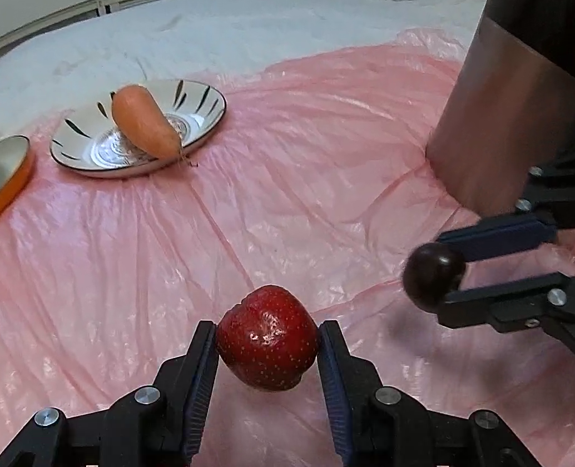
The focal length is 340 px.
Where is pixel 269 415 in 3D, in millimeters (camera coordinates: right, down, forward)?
(-7, 85, 143)

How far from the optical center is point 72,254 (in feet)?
0.622

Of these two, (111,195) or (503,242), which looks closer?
(503,242)

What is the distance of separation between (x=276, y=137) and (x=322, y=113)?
2.51 inches

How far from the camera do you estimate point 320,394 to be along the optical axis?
15.5cm

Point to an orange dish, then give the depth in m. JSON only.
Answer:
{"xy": [13, 184], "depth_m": 0.239}

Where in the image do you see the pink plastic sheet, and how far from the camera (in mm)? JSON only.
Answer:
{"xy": [152, 267], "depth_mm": 191}

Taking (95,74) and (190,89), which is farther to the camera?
(95,74)

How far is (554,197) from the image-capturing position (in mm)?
120

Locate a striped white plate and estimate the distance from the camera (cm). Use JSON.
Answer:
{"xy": [202, 128], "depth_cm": 30.8}

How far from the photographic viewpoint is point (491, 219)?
13.4 cm

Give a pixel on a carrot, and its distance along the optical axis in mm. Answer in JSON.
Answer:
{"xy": [144, 120], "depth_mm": 266}

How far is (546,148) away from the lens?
0.195 m

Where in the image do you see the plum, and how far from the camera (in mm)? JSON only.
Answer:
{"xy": [433, 277], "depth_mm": 124}

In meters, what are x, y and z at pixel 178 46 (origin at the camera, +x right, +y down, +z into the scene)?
(-0.185, -0.328, 0.511)

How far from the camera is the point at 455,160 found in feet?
0.879

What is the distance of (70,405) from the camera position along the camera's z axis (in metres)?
0.126

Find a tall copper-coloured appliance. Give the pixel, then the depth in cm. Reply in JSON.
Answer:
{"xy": [508, 89], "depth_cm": 19.5}

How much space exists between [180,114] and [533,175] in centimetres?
34.5

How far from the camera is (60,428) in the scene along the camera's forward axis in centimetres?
5.6

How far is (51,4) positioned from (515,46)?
1.830 m

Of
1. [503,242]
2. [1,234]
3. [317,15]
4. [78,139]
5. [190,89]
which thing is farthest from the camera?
[317,15]

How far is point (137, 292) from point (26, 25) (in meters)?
1.799
